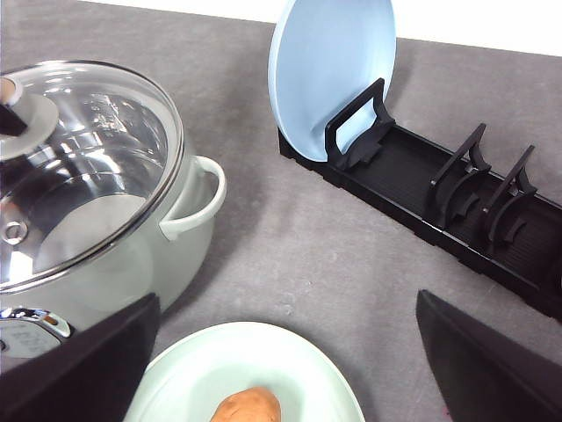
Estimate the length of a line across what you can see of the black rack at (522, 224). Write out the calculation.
Actual size ≈ 13.0 cm
Opposite edges: (415, 234), (482, 124)
Size in pixels = √((482 - 415)² + (234 - 124)²) = 129 px
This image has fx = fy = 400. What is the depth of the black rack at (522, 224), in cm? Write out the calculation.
Depth = focal length × actual size / size in pixels = 400 × 13.0 / 129 = 40.3 cm
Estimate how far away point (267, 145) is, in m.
0.513
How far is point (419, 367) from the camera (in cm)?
34.4
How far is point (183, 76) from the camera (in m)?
0.607
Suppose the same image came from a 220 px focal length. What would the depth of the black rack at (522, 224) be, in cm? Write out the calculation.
Depth = focal length × actual size / size in pixels = 220 × 13.0 / 129 = 22.2 cm
